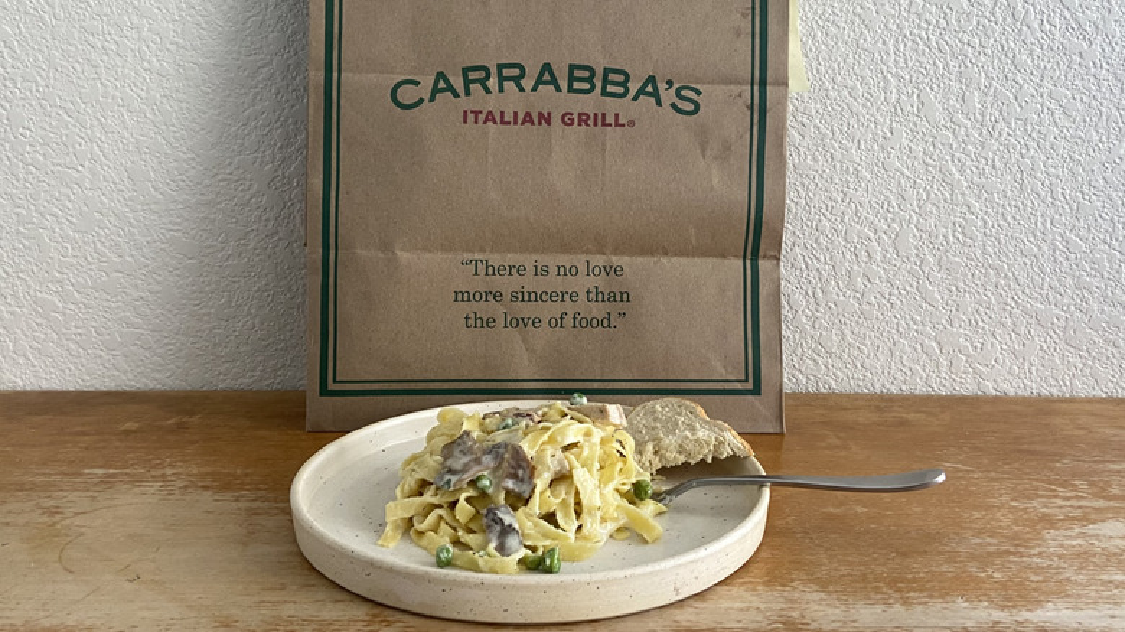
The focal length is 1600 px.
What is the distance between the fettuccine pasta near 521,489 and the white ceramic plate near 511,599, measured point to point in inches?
3.0
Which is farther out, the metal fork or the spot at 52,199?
spot at 52,199
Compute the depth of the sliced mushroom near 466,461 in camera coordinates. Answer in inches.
30.4
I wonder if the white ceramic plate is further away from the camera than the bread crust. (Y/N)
N
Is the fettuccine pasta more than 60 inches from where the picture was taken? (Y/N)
N
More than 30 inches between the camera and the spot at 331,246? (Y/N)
Y
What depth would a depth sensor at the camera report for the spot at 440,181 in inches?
37.2
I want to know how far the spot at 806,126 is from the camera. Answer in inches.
40.5
